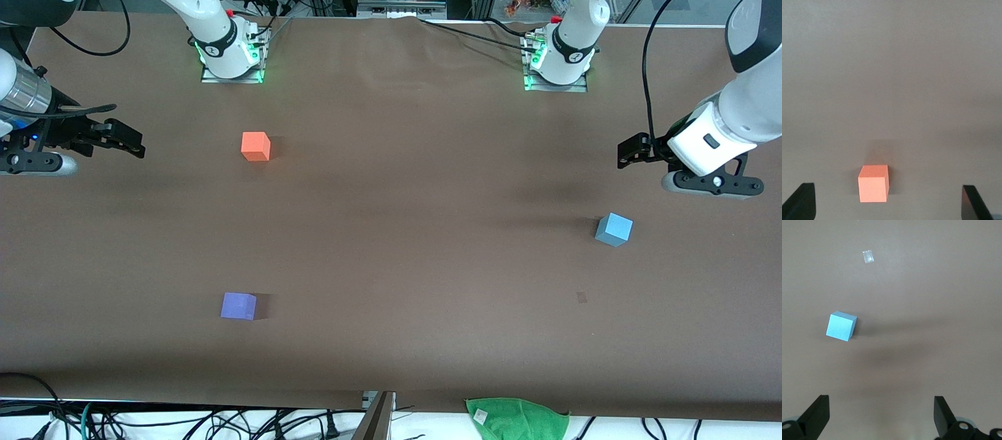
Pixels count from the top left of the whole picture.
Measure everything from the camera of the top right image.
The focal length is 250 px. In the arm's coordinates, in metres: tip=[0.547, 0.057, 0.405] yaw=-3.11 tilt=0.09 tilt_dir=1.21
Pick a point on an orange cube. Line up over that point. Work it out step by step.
Orange cube: at (874, 183)
Going straight down, the gripper lands at: (906, 90)
Gap right in the image ≈ -0.072 m
Gap up in the image ≈ -0.201 m
Image right, in the arm's axes = (cos(yaw), sin(yaw)) = (cos(-3.11), sin(-3.11)) = (-1.000, -0.032)
Image up, in the arm's axes = (-sin(yaw), cos(yaw)) = (0.032, -1.000)
Move = gap right * image right + gap up * image up = -0.072 * (-1.000, -0.032) + (-0.201) * (0.032, -1.000) = (0.066, 0.203) m
New position = tip + move = (0.547, 0.057) + (0.066, 0.203) = (0.613, 0.260) m
Length of the move = sqrt(0.066^2 + 0.203^2) = 0.213 m
Lined up before moving (within 0.02 m)? 0.213 >= 0.02, so no
